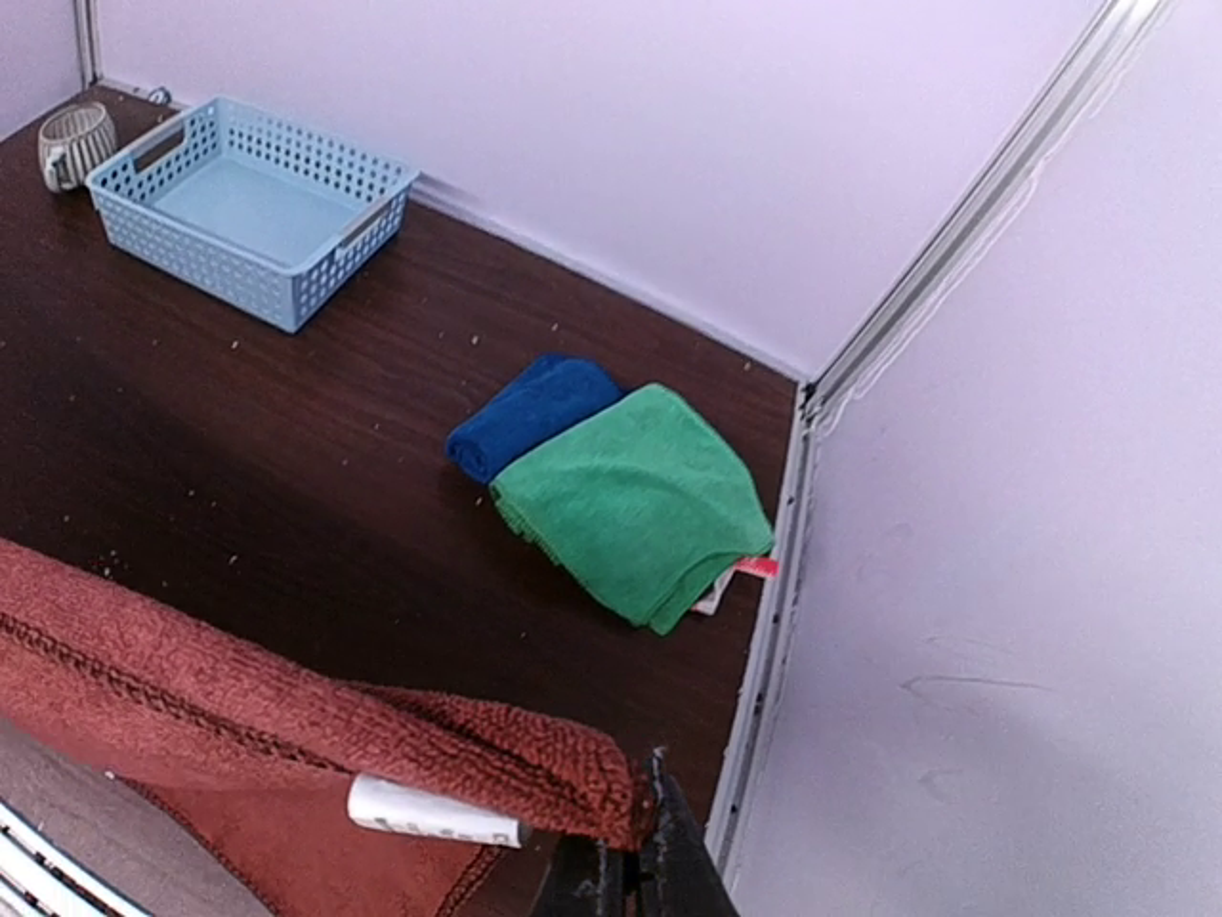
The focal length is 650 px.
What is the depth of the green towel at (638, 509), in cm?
50.3
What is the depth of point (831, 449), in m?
0.67
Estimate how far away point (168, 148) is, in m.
0.53
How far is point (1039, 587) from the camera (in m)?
0.29
